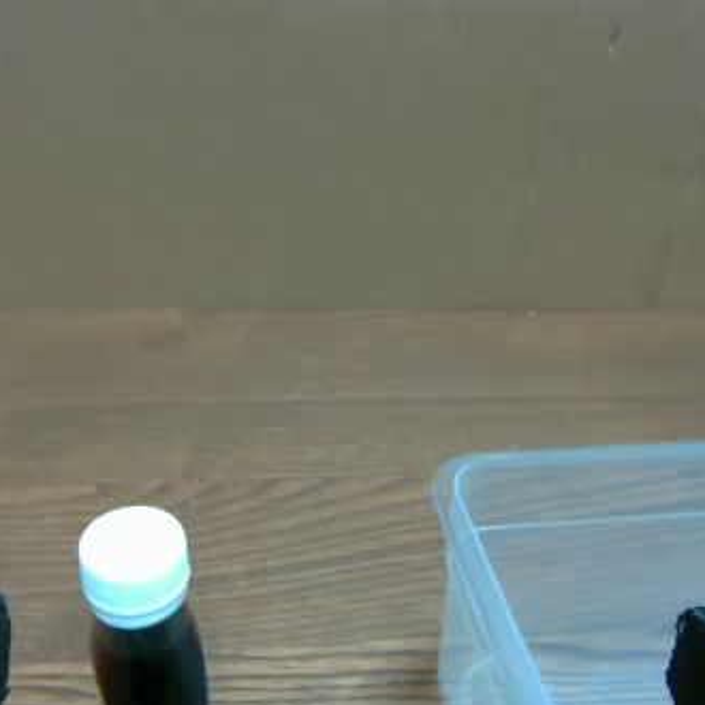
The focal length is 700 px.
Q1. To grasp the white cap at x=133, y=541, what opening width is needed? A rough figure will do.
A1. My estimate is 3 cm.

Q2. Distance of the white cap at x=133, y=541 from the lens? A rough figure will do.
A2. It's roughly 19 cm from the lens.

